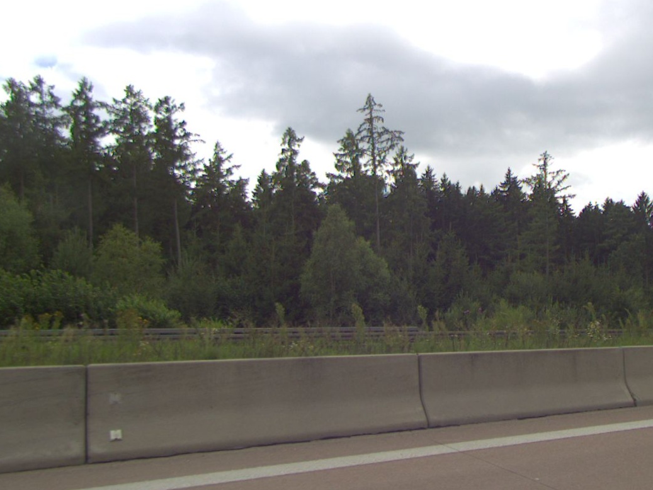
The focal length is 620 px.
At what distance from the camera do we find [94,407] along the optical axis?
227 inches

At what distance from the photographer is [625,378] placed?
8.49 meters

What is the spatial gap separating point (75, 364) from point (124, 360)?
1.57 ft

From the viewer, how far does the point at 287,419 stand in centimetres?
637

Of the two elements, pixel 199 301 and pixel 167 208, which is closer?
pixel 199 301

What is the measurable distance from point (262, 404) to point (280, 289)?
37.3 metres

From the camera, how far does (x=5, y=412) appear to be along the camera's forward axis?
547cm

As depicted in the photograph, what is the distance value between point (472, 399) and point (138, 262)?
3531 centimetres

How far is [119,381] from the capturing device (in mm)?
5862

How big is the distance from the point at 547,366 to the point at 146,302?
2181 centimetres

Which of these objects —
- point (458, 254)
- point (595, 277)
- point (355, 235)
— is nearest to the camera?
point (355, 235)

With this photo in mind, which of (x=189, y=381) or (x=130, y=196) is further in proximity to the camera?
(x=130, y=196)

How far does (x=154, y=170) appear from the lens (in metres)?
78.1

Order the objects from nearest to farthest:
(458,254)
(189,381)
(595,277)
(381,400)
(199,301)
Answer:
(189,381) → (381,400) → (199,301) → (458,254) → (595,277)

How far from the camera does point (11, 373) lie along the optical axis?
5.57 metres

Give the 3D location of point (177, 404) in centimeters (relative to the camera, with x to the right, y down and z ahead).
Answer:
(-140, 147, 604)

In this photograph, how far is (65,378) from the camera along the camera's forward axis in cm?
571

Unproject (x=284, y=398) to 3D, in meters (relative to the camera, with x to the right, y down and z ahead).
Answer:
(-0.42, 1.54, 6.46)

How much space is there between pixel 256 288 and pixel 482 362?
37.5 metres

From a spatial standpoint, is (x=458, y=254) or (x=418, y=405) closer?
(x=418, y=405)

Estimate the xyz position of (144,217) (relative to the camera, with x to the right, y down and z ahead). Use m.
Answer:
(-22.55, -3.13, 81.97)

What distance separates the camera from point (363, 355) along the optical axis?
6.90 meters

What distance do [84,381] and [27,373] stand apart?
0.45m
